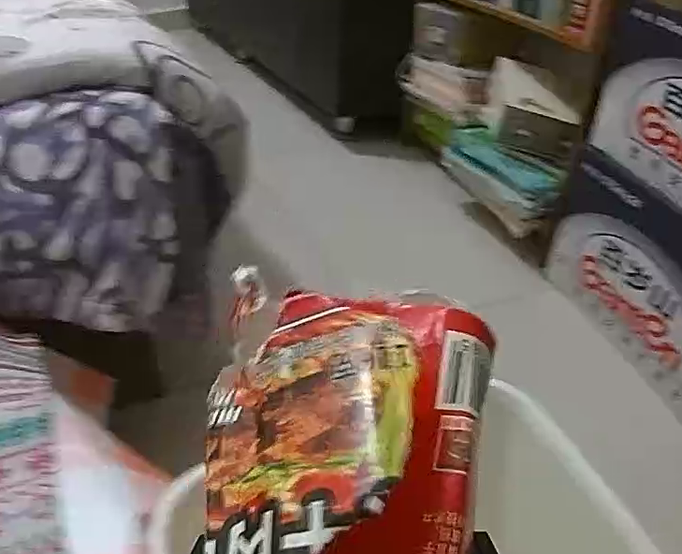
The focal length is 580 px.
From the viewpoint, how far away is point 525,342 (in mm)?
767

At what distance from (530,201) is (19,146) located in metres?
0.694

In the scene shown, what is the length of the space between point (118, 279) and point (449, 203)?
0.744 metres

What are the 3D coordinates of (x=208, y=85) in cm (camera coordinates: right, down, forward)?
(-14.1, -21.3, 59.3)

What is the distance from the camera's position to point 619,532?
0.253 meters

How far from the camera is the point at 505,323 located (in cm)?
79.7

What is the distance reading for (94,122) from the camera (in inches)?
17.83

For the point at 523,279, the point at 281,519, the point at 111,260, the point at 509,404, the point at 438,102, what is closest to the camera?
the point at 281,519

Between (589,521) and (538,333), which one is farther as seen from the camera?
(538,333)

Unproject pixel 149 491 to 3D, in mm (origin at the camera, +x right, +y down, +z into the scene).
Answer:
(-101, 108, 272)

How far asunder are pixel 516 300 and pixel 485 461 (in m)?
0.531

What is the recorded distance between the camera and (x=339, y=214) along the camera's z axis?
1005 millimetres

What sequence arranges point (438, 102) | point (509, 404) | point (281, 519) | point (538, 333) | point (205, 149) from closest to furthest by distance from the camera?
point (281, 519), point (509, 404), point (205, 149), point (538, 333), point (438, 102)

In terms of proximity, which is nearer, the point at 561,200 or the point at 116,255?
the point at 116,255

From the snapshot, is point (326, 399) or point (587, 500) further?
point (587, 500)

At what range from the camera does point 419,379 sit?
0.098 meters

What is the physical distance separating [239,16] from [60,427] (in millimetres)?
1583

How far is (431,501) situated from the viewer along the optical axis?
0.089 metres

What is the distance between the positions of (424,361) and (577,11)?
0.815 m

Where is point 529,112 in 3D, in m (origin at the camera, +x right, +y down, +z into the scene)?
(0.281, -0.261, 0.825)

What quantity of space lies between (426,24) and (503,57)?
0.206m

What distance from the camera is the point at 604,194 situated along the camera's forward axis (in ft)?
2.415

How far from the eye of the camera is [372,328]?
0.318 feet
